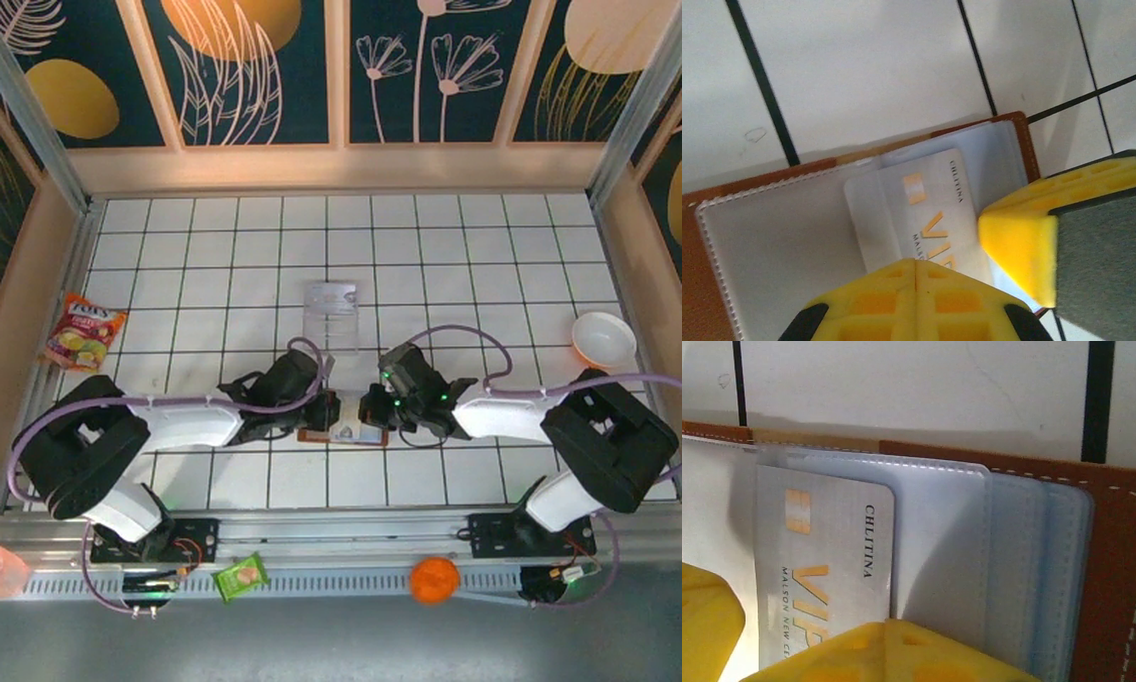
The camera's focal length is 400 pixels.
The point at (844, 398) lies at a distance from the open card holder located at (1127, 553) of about 3in.
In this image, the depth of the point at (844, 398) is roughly 4in.
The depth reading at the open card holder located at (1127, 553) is 3in.
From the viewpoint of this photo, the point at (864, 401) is 4in away.
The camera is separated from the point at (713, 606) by 4in.
